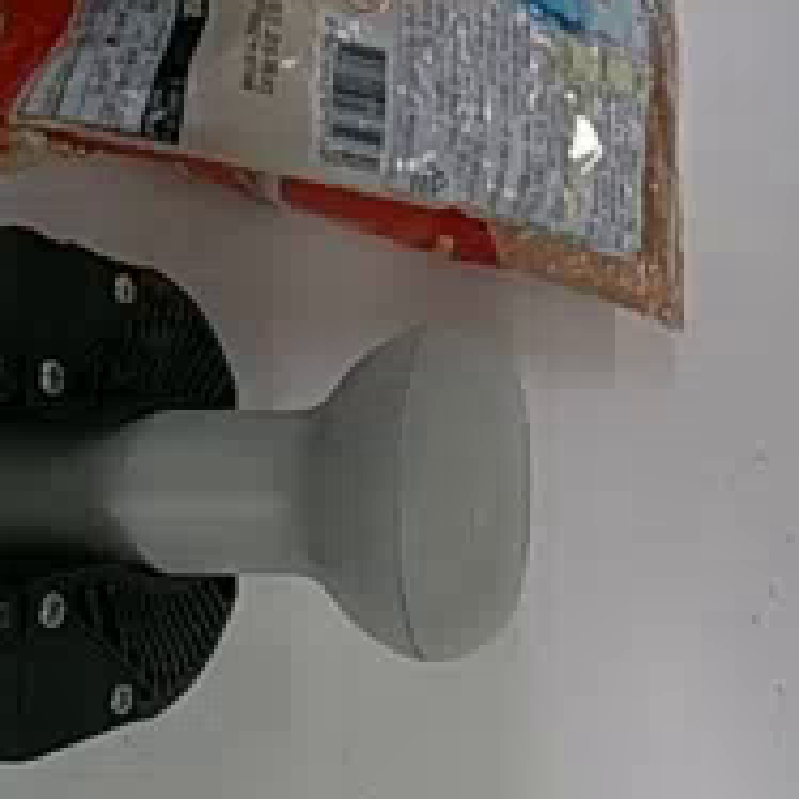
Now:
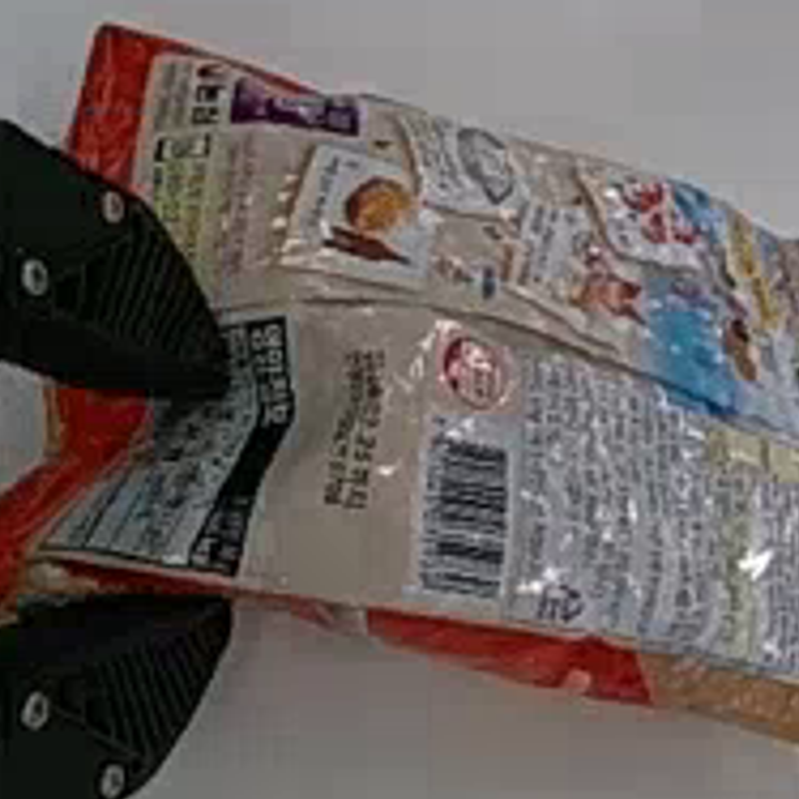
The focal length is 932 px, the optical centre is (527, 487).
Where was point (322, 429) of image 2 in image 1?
[235, 24]
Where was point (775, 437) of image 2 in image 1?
[614, 51]
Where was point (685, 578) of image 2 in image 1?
[528, 166]
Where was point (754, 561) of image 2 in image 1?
[585, 156]
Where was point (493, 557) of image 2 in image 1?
[375, 140]
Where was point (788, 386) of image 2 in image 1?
[632, 4]
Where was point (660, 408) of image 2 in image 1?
[516, 19]
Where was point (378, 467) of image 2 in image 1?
[282, 60]
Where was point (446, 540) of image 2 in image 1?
[338, 124]
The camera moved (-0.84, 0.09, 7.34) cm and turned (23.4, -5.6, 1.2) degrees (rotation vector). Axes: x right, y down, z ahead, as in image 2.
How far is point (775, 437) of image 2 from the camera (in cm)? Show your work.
Same point in image 1: (614, 51)
Lens distortion: small
Corrected for the turn = (614, 51) rotated by (-23.4, 5.6, -1.2) degrees = (691, 455)
Shift in x = 691 - 775 = -84 px
Pixels from centre = 691 - 527 = 164 px
Depth = (focal length * move right - pixels from centre * move ahead) / shift = (932 * (-0.84) - 164 * 7.34) / (-84) = (-782.88 - 1203.76) / (-84) = -1986.64 / (-84) = 23.7 cm
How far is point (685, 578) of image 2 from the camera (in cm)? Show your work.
Same point in image 1: (528, 166)
Lens distortion: small
Corrected for the turn = (528, 166) rotated by (-23.4, 5.6, -1.2) degrees = (616, 557)
Shift in x = 616 - 685 = -69 px
Pixels from centre = 616 - 527 = 89 px
Depth = (focal length * move right - pixels from centre * move ahead) / shift = (932 * (-0.84) - 89 * 7.34) / (-69) = (-782.88 - 653.26) / (-69) = -1436.14 / (-69) = 20.8 cm
